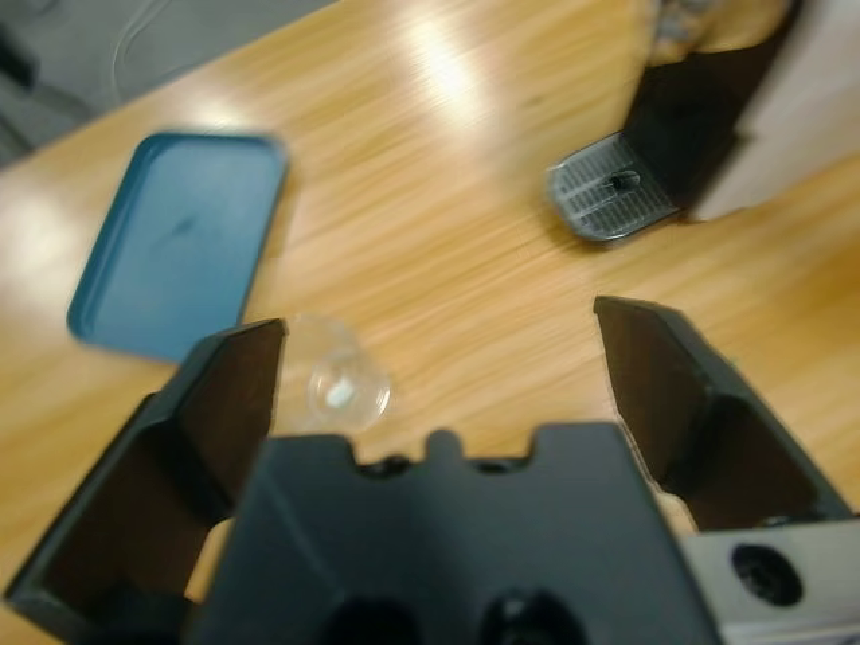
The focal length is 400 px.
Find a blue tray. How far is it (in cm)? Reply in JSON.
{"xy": [171, 265], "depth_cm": 37.1}
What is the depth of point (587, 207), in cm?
31.1
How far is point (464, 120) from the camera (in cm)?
37.7
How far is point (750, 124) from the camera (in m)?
0.216
